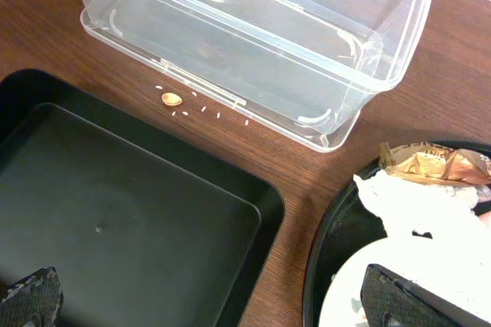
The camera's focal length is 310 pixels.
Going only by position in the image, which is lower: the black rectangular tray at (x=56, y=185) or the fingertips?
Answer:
The fingertips
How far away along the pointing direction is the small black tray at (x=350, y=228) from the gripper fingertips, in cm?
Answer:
16.8 cm
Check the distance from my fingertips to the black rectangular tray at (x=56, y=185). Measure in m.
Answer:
0.234 m
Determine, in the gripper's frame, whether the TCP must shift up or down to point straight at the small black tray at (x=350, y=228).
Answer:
Down
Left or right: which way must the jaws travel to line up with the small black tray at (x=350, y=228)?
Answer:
Right
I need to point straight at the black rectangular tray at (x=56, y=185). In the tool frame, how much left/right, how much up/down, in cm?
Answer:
14.2 cm left / 6.2 cm down
